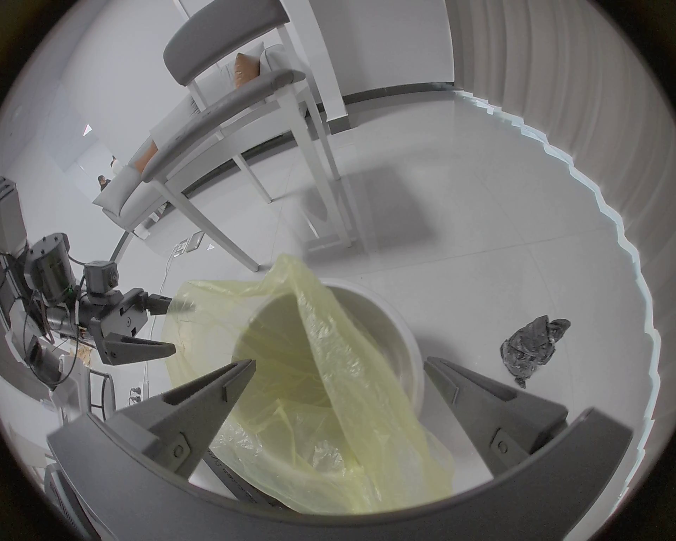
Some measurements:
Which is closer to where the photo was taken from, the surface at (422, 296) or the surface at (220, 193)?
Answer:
It looks like the surface at (422, 296) is nearer.
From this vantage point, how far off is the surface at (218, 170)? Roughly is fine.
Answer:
I'd estimate 134 cm.
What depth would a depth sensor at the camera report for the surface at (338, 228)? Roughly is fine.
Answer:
Somewhere near 47 cm.
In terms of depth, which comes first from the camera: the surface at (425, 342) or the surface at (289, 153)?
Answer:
The surface at (425, 342) is closer.
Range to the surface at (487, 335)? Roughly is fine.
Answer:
32 cm or so.
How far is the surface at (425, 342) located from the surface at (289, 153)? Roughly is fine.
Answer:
Somewhere around 124 cm.
